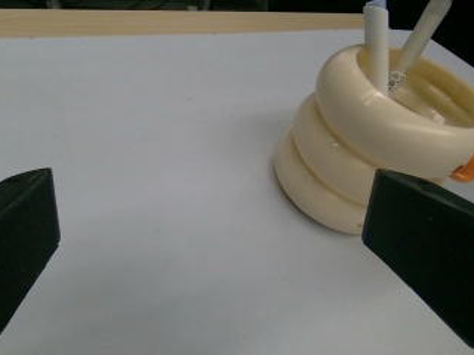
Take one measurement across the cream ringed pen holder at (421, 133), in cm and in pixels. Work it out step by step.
Physical span ~ 12.7 cm
Opposite edges: (335, 229), (436, 65)
Span in the image = sqrt((436 - 335)**2 + (229 - 65)**2) = 193 px
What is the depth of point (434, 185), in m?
0.081
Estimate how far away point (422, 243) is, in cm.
7.7
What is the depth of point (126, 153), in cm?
23.8
